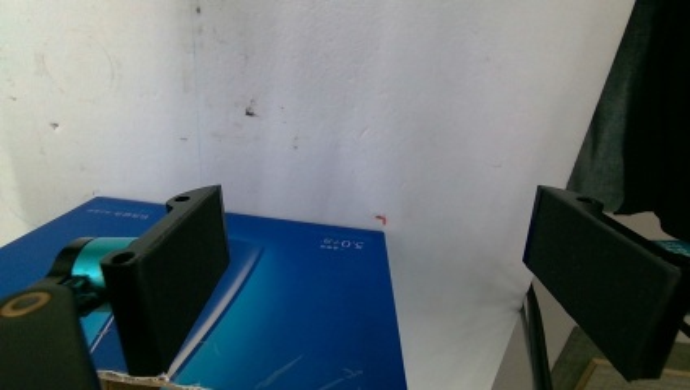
The point at (324, 190) is at a depth of 29 cm.
Of the blue box at pixel (301, 317) and the point at (178, 160), the shallower in depth is the blue box at pixel (301, 317).
The actual distance between the point at (321, 86) and the point at (371, 39) is close to 5 cm.
The point at (117, 228) lies at roughly 26 cm from the camera.
Depth-wise, of the point at (511, 337) and the point at (371, 39), the nearer is the point at (371, 39).
The depth of the point at (48, 18) is 25 cm.
The estimated depth of the point at (321, 86) from the camera is 26 cm.
